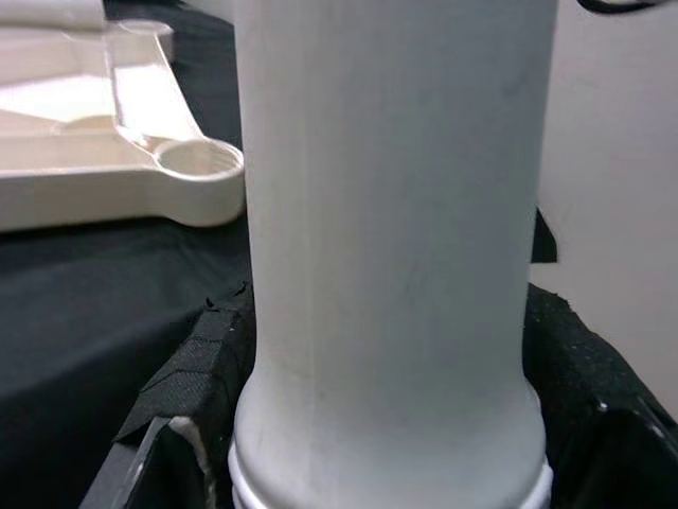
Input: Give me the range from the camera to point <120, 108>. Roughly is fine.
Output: around 14 inches
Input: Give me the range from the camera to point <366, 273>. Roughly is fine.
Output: around 2 inches
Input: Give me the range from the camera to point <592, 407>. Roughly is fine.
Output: around 2 inches
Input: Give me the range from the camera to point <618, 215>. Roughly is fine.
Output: around 16 inches
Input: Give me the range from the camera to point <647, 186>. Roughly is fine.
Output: around 15 inches
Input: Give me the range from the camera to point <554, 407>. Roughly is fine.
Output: around 3 inches
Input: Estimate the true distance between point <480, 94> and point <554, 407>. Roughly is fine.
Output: around 2 inches
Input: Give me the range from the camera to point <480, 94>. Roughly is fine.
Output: around 2 inches
